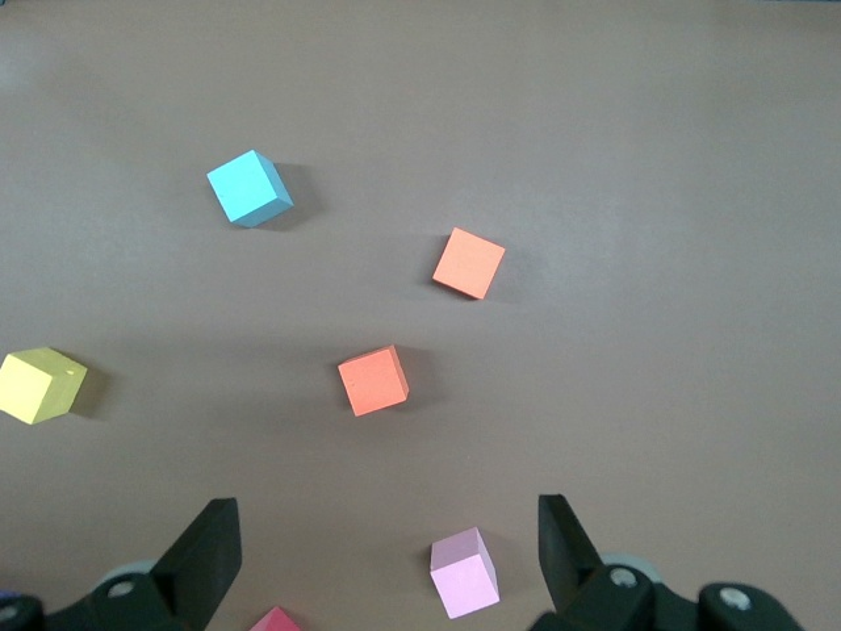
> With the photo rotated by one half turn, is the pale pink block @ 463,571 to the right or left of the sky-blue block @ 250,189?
left
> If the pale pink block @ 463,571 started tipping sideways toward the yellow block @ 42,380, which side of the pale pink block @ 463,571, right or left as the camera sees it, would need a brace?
left
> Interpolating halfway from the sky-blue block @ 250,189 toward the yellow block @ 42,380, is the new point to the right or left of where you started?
left
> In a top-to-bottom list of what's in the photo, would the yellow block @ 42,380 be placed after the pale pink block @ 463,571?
no
